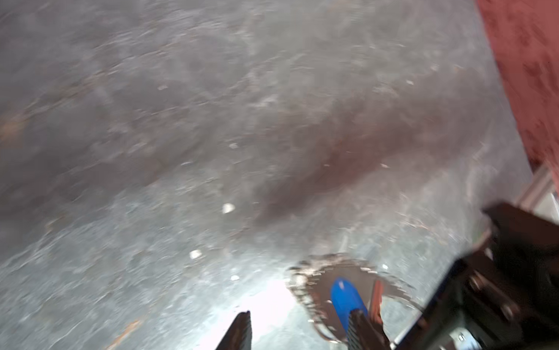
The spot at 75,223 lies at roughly 21.3 cm from the camera.
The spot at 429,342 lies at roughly 13.8 cm from the camera.
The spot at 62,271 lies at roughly 20.7 cm from the camera.
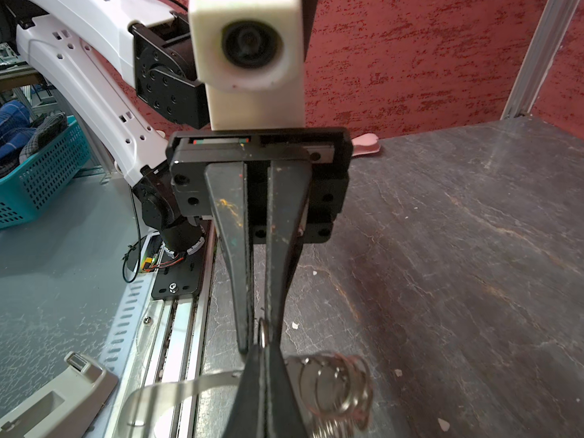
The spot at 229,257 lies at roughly 11.2 cm from the camera.
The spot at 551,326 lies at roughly 32.7 cm from the camera.
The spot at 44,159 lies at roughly 51.3 cm from the camera.
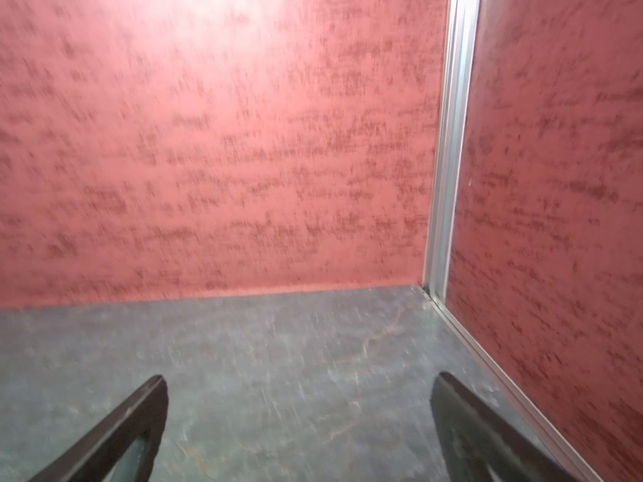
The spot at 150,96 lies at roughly 43.7 cm from the camera.
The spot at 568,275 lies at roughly 33.2 cm from the camera.
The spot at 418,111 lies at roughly 51.0 cm from the camera.
